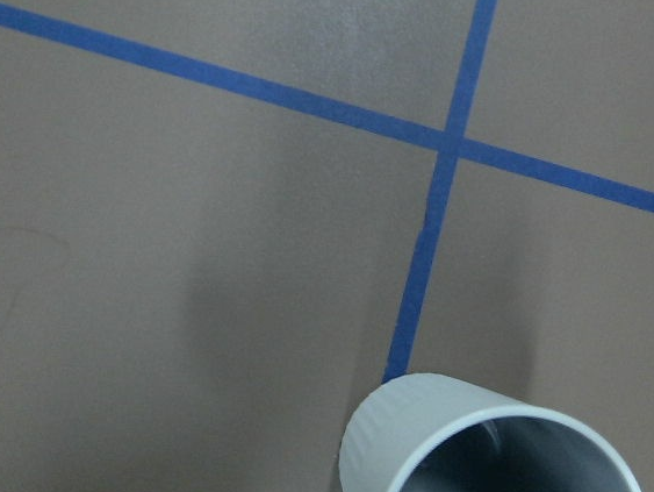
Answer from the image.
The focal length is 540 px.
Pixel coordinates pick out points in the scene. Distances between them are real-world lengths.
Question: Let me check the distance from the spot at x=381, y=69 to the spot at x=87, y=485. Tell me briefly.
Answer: That's roughly 22.3 centimetres.

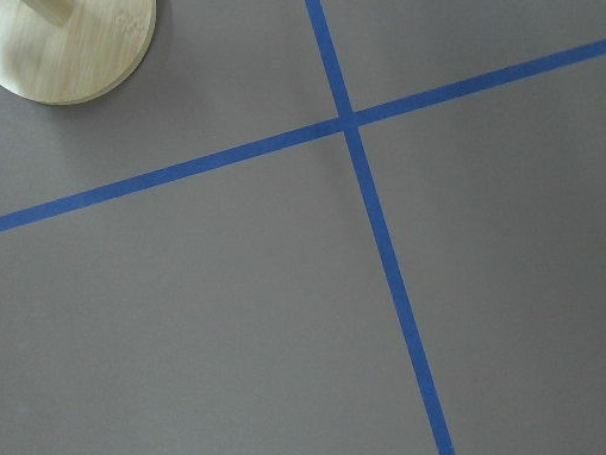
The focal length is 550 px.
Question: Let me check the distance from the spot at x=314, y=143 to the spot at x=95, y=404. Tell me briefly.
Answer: That's roughly 22.8 centimetres.

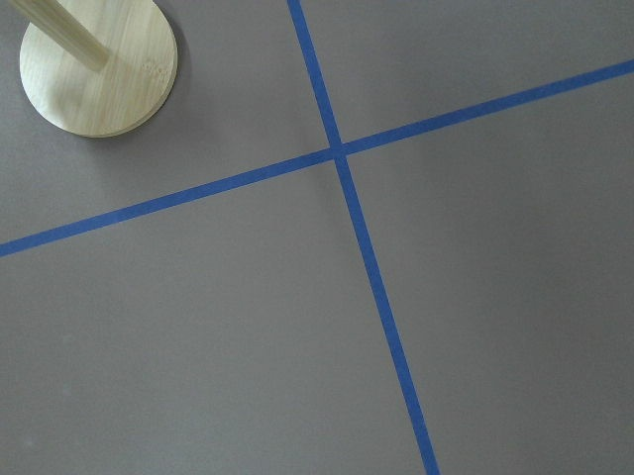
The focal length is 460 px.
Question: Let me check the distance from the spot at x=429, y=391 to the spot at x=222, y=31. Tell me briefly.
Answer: That's roughly 33.4 centimetres.

